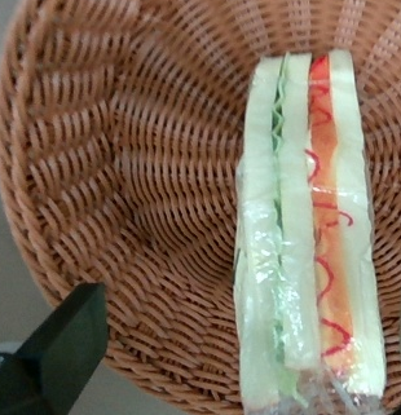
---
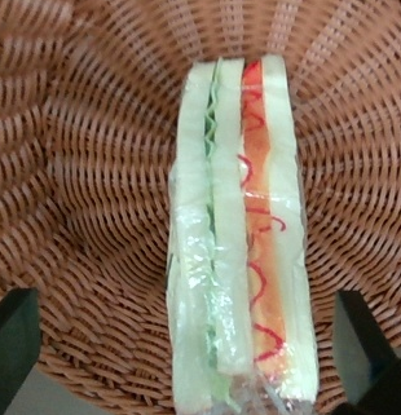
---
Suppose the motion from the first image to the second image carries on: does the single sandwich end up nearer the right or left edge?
Left
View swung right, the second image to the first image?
No
